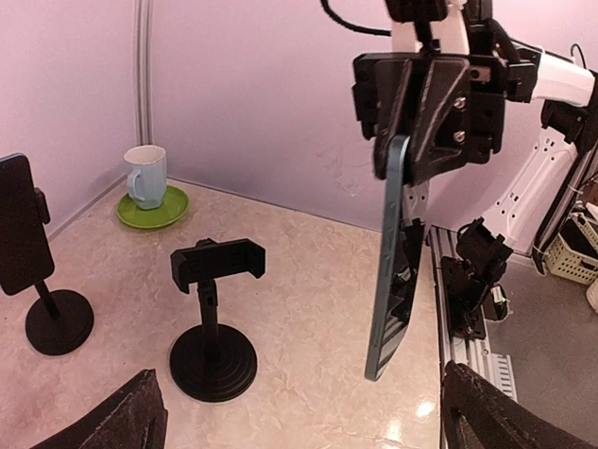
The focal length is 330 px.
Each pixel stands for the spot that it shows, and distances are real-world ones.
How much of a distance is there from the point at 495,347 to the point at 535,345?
0.098 meters

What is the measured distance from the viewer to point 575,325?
0.510 m

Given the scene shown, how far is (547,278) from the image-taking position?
628 millimetres

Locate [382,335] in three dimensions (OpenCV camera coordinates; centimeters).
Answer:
(4.5, 6.0, 17.1)

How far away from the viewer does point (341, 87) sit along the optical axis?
61.9 centimetres

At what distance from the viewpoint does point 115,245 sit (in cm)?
53.4

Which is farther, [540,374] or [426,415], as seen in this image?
[540,374]

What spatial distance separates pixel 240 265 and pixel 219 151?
1.811ft

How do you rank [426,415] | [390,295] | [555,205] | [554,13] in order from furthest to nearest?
[555,205] > [554,13] > [426,415] > [390,295]

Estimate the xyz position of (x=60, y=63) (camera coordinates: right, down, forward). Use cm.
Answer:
(-43.1, -29.1, 44.7)

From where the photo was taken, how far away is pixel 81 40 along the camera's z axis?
0.472 meters

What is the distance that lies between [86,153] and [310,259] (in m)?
0.514

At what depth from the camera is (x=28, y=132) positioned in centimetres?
42.7

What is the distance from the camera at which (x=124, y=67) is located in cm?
62.3

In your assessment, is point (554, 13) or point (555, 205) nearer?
point (554, 13)

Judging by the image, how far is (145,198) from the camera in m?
0.591

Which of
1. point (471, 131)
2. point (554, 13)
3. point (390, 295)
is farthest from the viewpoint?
point (554, 13)

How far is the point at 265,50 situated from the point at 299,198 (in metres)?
0.342

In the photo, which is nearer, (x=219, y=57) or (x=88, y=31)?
(x=88, y=31)

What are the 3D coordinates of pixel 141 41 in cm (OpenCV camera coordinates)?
(-35.8, -41.6, 62.1)

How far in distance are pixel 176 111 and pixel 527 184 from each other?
734mm

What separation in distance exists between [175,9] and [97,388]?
720 millimetres

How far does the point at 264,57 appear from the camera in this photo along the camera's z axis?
2.027ft
